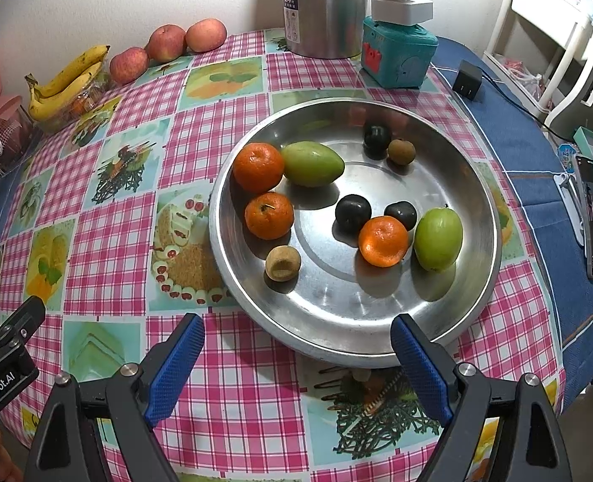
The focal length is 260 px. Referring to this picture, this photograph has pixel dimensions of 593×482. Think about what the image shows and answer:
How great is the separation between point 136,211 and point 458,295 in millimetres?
298

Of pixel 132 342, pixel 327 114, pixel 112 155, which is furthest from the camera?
pixel 112 155

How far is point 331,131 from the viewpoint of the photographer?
0.777ft

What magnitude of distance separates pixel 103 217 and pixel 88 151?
151mm

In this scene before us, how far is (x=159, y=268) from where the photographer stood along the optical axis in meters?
0.198

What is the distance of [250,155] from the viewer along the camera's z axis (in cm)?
17.8

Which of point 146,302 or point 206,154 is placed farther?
point 206,154

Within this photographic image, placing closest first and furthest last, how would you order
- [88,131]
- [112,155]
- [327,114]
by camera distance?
[327,114] → [112,155] → [88,131]

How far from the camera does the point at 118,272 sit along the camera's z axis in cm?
19.8

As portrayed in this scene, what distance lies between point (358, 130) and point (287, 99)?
9.6 centimetres

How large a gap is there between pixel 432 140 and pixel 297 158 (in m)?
0.136

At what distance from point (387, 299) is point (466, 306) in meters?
0.061

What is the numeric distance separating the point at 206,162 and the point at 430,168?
0.221m

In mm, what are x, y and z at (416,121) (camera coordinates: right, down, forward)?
(116, -116, 211)

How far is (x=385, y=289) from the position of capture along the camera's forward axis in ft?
0.600

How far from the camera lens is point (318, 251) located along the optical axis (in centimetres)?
19.8

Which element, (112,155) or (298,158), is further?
(112,155)

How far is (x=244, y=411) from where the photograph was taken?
14.8 centimetres

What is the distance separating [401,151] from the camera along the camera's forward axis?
0.211 meters

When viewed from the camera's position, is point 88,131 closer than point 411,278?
No

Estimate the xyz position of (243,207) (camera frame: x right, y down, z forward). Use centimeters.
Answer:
(-4.2, -2.7, 20.2)

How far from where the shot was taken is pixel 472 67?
0.846 ft

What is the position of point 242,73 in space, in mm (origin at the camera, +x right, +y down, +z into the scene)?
(-74, -235, 300)
